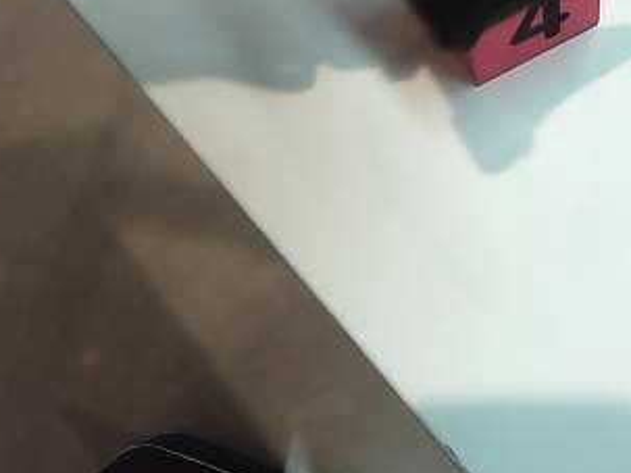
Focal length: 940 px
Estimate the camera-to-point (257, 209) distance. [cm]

Maybe 34.1cm.

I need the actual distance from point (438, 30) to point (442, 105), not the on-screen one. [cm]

approx 12.3cm

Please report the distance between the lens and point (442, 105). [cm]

Maybe 33.6cm.

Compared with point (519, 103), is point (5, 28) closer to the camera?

No

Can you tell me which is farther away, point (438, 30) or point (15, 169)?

That's point (15, 169).

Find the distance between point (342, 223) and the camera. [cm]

33.0cm.

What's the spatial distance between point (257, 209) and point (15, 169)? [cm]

They're about 102.0cm apart.

